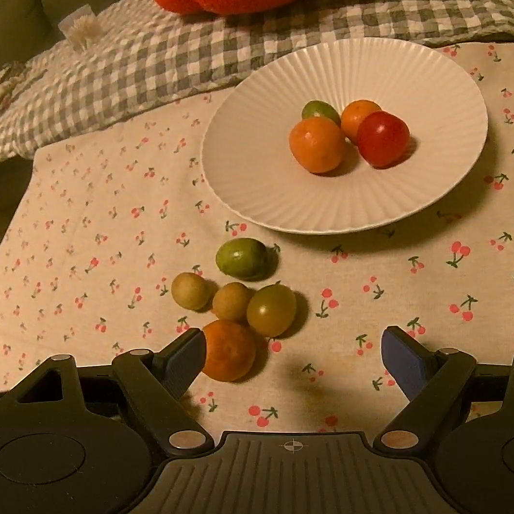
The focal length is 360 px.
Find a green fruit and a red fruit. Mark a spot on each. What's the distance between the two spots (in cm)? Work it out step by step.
Green fruit: pixel (242, 258), depth ~ 23.1 cm
Red fruit: pixel (383, 138), depth ~ 22.8 cm
Offset across the image ~ 12.2 cm
Depth offset = 23.1 - 22.8 = 0.3 cm
Total distance = sqrt(offset across the image**2 + depth offset**2) = sqrt(12.2**2 + 0.3**2) = 12.2 cm
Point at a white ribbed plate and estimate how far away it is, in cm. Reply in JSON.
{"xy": [274, 182], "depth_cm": 25.9}
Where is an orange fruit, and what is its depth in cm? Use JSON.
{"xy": [228, 350], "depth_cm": 19.6}
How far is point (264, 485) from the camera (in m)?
0.047
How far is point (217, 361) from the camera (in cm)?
19.5
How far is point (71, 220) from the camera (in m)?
0.351
